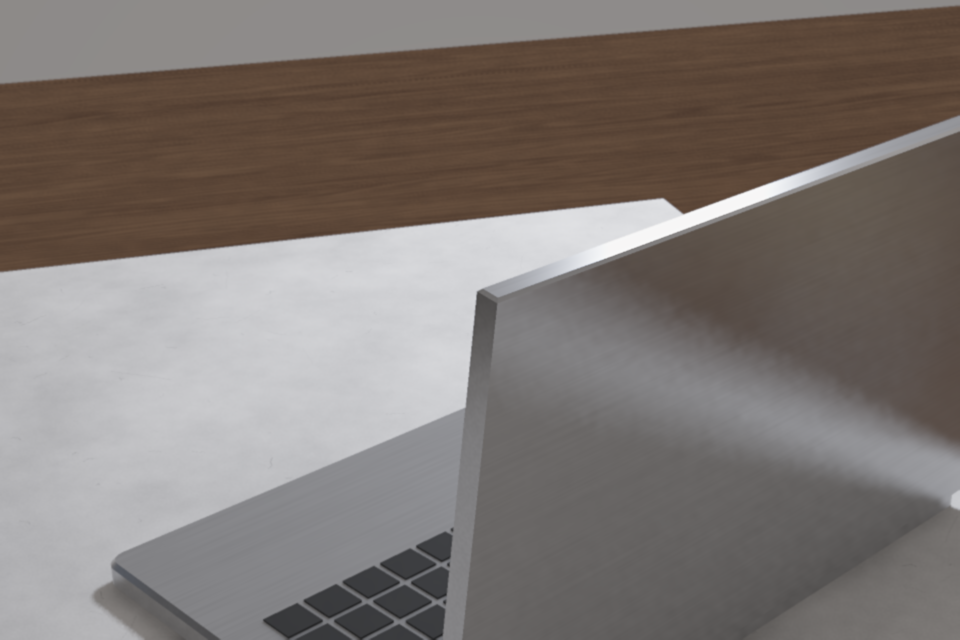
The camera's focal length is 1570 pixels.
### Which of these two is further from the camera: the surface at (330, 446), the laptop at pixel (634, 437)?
surface at (330, 446)

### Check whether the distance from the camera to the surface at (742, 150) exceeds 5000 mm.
no

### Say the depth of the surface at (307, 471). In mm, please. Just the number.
725

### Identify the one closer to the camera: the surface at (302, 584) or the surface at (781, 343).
surface at (781, 343)

